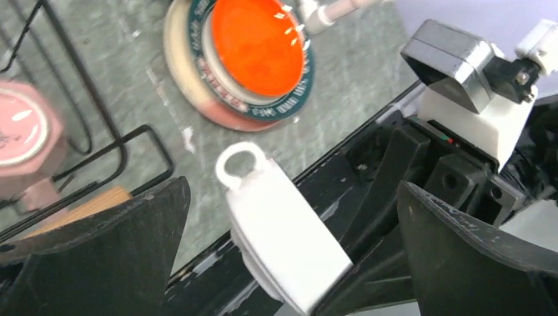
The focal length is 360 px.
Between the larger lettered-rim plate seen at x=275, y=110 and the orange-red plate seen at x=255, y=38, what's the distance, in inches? Roughly 3.9 in.
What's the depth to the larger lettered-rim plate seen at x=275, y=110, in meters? The camera is 0.489 m from the larger lettered-rim plate seen at x=275, y=110.
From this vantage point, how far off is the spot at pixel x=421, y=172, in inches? About 7.9 in.
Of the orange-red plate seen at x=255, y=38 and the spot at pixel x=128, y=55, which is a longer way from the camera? That's the orange-red plate seen at x=255, y=38.
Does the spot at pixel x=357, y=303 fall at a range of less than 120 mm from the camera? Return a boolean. False
